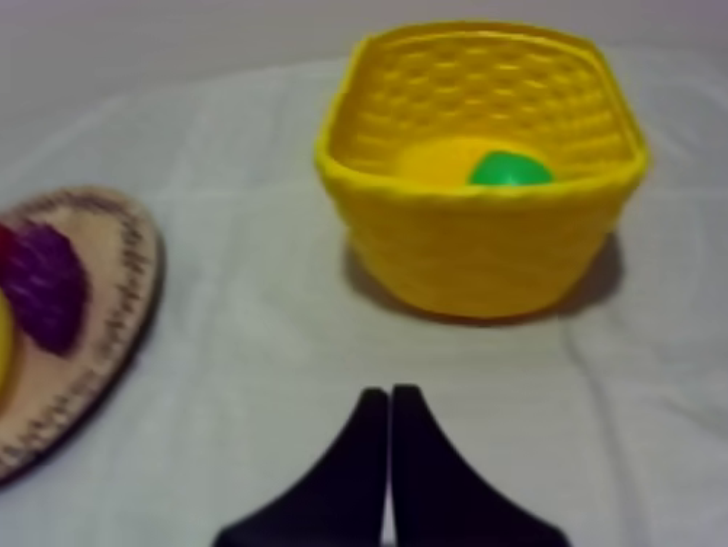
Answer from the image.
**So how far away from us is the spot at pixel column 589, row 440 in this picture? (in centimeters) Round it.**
27 cm.

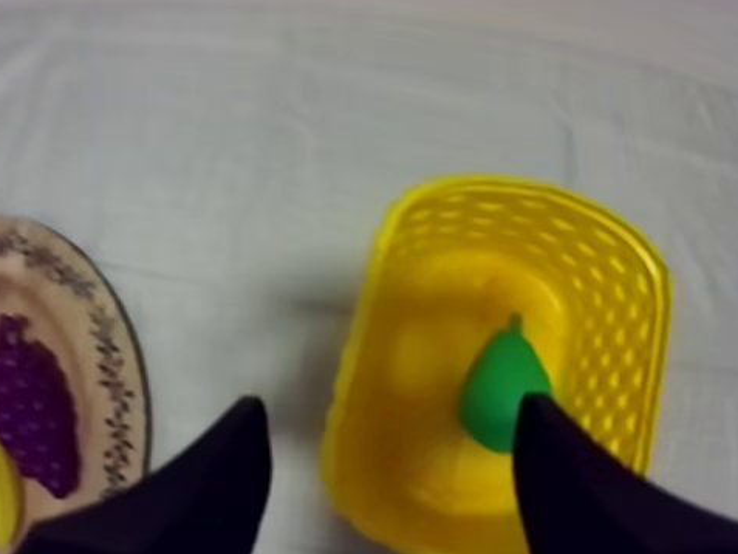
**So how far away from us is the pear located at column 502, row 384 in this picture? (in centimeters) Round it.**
36 cm.

